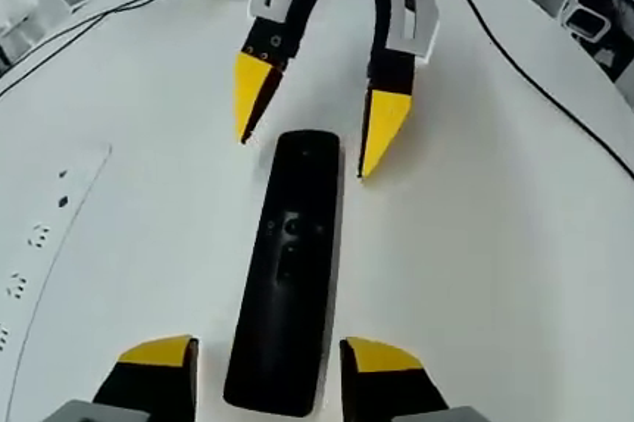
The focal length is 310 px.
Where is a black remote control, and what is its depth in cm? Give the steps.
Location: (287, 272)
Edge pixels: (250, 263), (334, 279)
Size in the image = sqrt((334 - 250)^2 + (279 - 263)^2) = 86 px
True size: about 4.0 cm
Depth = focal length * true size / size in the image = 310 * 4.0 / 86 = 14.4 cm
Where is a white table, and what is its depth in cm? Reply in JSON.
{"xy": [521, 293], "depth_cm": 11.9}
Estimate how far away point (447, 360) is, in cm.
11.1
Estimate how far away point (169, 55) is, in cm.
32.0
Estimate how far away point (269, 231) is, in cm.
15.3
